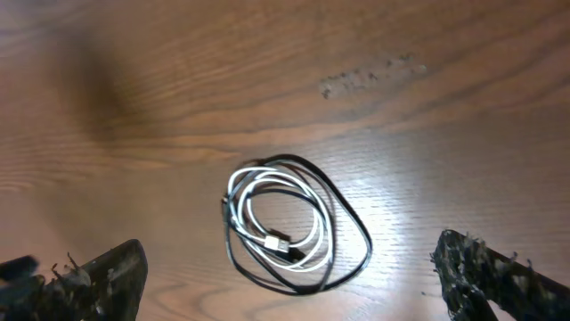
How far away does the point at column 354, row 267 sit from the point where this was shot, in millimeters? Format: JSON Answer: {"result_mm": 294}
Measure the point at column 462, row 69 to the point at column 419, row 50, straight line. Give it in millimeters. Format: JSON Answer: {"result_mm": 32}
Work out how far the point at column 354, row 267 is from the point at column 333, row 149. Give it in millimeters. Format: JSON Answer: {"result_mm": 127}
